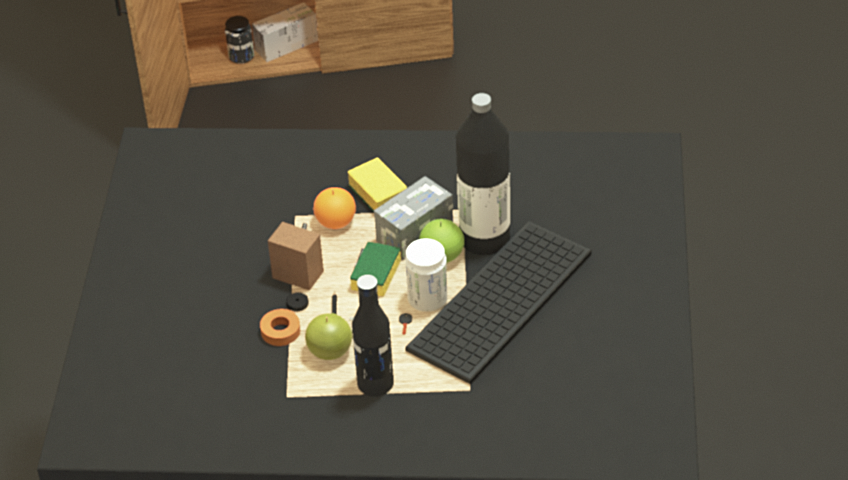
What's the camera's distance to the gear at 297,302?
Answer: 3.28 m
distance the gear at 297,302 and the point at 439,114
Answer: 1.85 m
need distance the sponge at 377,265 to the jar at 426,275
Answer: 0.13 m
